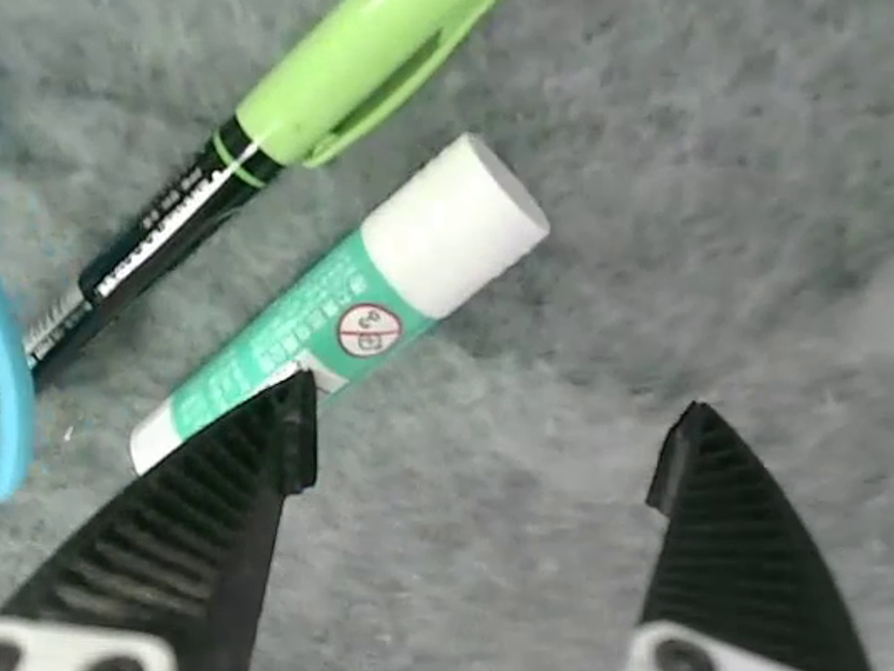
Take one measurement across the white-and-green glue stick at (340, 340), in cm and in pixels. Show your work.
Real span ≈ 1.9 cm
Edges: (294, 285), (367, 372)
Span in pixels = √((367 − 294)² + (372 − 285)²) = 114 px
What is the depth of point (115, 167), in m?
0.126
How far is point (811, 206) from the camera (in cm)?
12.4
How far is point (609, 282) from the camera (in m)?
0.132
